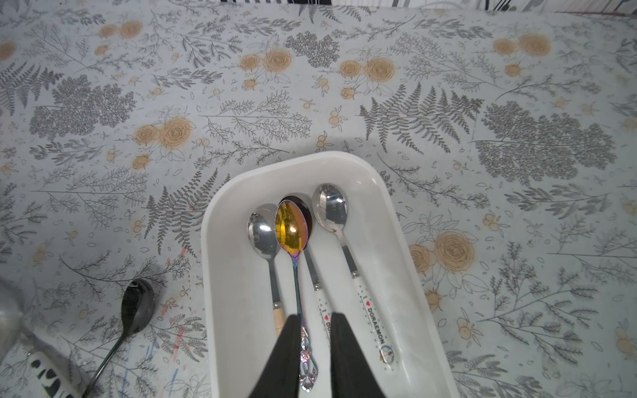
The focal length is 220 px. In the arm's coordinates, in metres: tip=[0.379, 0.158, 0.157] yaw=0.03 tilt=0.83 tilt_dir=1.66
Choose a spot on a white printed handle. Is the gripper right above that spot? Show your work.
White printed handle: pixel (381, 336)
Where the gripper would land: (325, 306)
Offset right in the picture ≈ 0.051 m
Offset up in the picture ≈ -0.023 m
Picture right, in the arm's axes = (cos(yaw), sin(yaw)) = (cos(0.03), sin(0.03)) = (1.000, 0.030)
Picture up, in the arm's axes = (-sin(yaw), cos(yaw)) = (-0.030, 1.000)
Move = offset right × picture right + offset up × picture up = 0.051 × (1.000, 0.030) + (-0.023) × (-0.030, 1.000) = (0.052, -0.021) m
Target = tip + move = (0.379, 0.158) + (0.052, -0.021) = (0.431, 0.137) m
Length of the move = √(0.052² + (-0.021)²) = 0.056 m
Lined up (within 0.02 m)? 0.056 ≥ 0.02, so no
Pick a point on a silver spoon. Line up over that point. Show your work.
Silver spoon: pixel (138, 300)
Where the gripper would land: (325, 306)
Offset right in the picture ≈ -0.182 m
Offset up in the picture ≈ 0.002 m
Picture right, in the arm's axes = (cos(yaw), sin(yaw)) = (cos(0.03), sin(0.03)) = (1.000, 0.030)
Picture up, in the arm's axes = (-sin(yaw), cos(yaw)) = (-0.030, 1.000)
Move = offset right × picture right + offset up × picture up = -0.182 × (1.000, 0.030) + 0.002 × (-0.030, 1.000) = (-0.182, -0.003) m
Target = tip + move = (0.379, 0.158) + (-0.182, -0.003) = (0.197, 0.155) m
Length of the move = √((-0.182)² + (-0.003)²) = 0.182 m
Lined up before moving (within 0.02 m)? 0.182 ≥ 0.02, so no
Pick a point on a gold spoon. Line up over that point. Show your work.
Gold spoon: pixel (290, 224)
Where the gripper would land: (325, 306)
Offset right in the picture ≈ -0.035 m
Offset up in the picture ≈ 0.072 m
Picture right, in the arm's axes = (cos(yaw), sin(yaw)) = (cos(0.03), sin(0.03)) = (1.000, 0.030)
Picture up, in the arm's axes = (-sin(yaw), cos(yaw)) = (-0.030, 1.000)
Move = offset right × picture right + offset up × picture up = -0.035 × (1.000, 0.030) + 0.072 × (-0.030, 1.000) = (-0.037, 0.071) m
Target = tip + move = (0.379, 0.158) + (-0.037, 0.071) = (0.342, 0.229) m
Length of the move = √((-0.037)² + 0.071²) = 0.080 m
Lined up before moving (within 0.02 m)? 0.080 ≥ 0.02, so no
